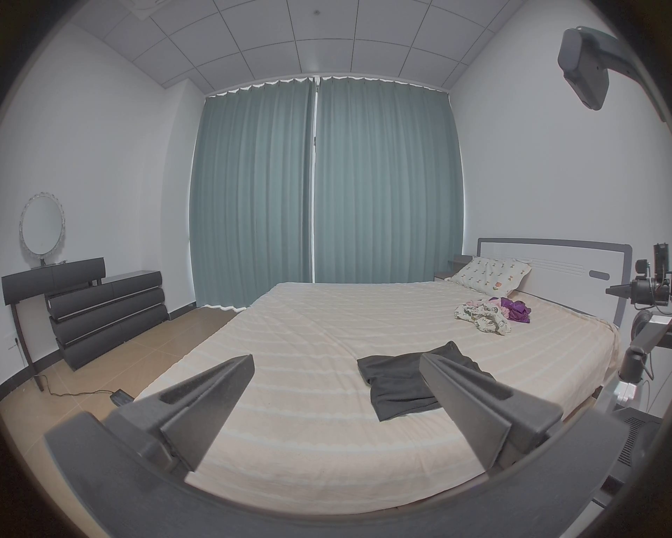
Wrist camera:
Work out how far the surface at x=375, y=276 is from the camera's viewpoint. Round it. Use a full sentence.
=> The surface at x=375, y=276 appears at a camera distance of 2.0 meters.
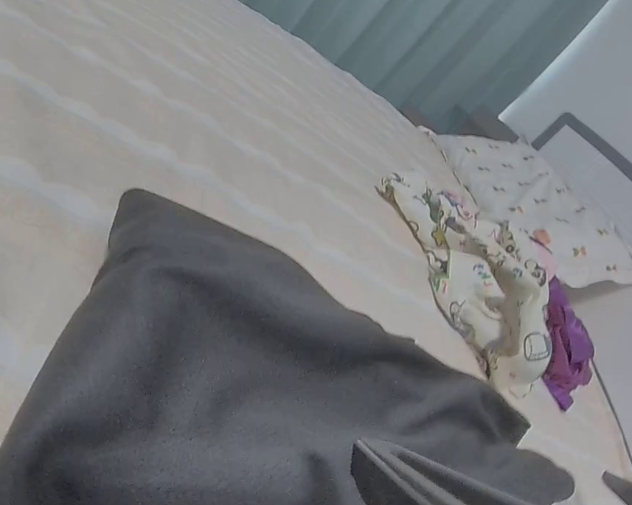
Work out how far the surface at x=186, y=198 is from the camera's viewpoint. Round it. Use a full sentence.
=> The surface at x=186, y=198 appears at a camera distance of 0.2 meters.
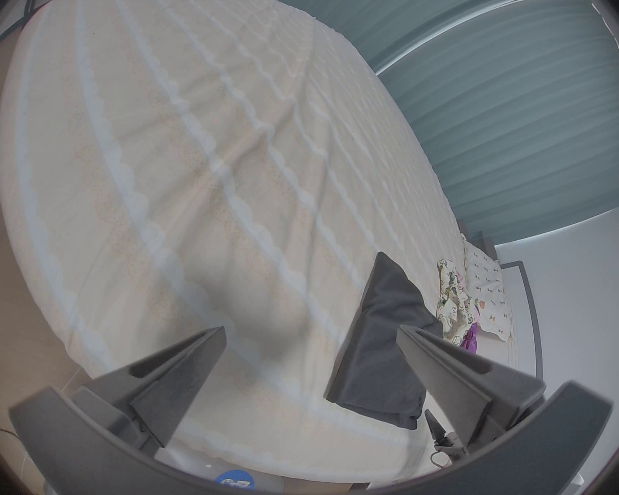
Work out how far the surface at x=370, y=275 is from the camera's viewpoint. Round it. Use a full sentence.
=> The surface at x=370, y=275 appears at a camera distance of 0.3 meters.
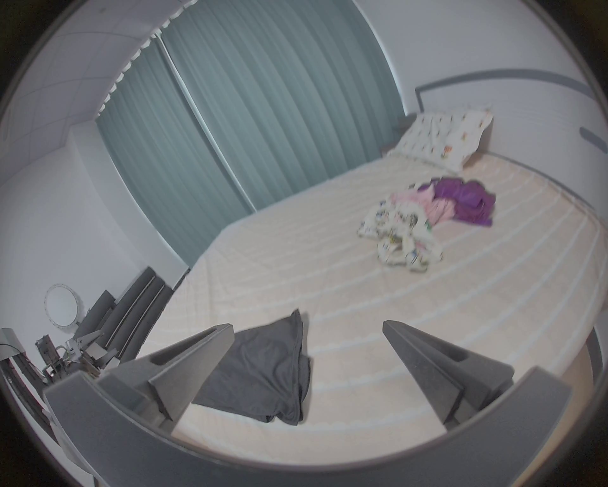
Work out how far the surface at x=333, y=111 is from the camera's viewpoint. Round it. Use a full sentence.
=> The surface at x=333, y=111 appears at a camera distance of 1.2 meters.
